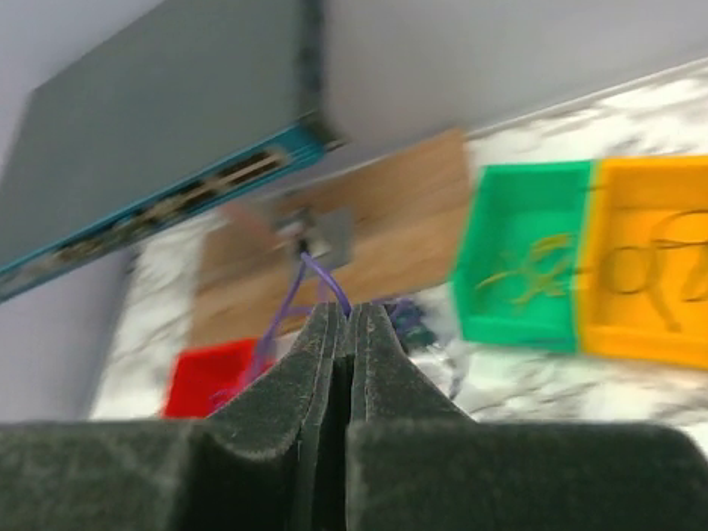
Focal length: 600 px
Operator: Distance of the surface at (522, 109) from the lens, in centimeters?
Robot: I'd estimate 74 centimeters.
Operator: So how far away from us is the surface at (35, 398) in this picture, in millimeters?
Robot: Estimated at 878 millimeters.
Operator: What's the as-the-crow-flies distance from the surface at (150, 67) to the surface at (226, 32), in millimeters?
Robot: roughly 106 millimeters
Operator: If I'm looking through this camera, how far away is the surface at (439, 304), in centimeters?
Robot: 66 centimeters or so.
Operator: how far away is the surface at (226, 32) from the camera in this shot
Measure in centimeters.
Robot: Estimated at 54 centimeters.
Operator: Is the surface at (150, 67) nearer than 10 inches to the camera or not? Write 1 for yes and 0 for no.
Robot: 0
